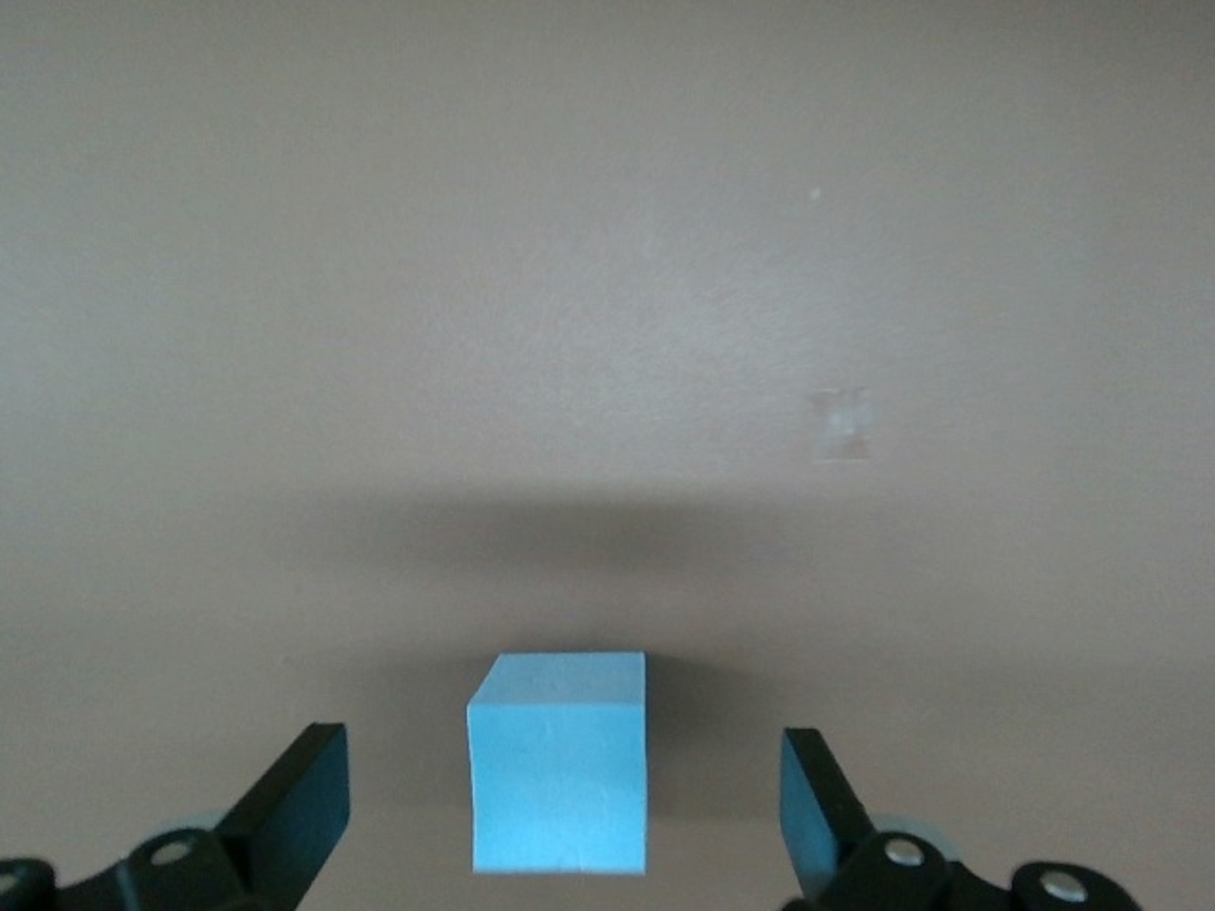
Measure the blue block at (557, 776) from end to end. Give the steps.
True size ≈ 8.0 cm
Edge pixels: (557, 653), (557, 872)
Apparent size = 872 − 653 = 219 px
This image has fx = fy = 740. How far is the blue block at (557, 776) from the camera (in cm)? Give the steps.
Depth = focal length × true size / apparent size = 740 × 8.0 / 219 = 27.0 cm
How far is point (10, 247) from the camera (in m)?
0.30
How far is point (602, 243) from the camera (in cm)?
29.6
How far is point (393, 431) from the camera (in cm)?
30.7
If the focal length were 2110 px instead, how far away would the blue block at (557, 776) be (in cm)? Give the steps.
Depth = focal length × true size / apparent size = 2110 × 8.0 / 219 = 77.1 cm
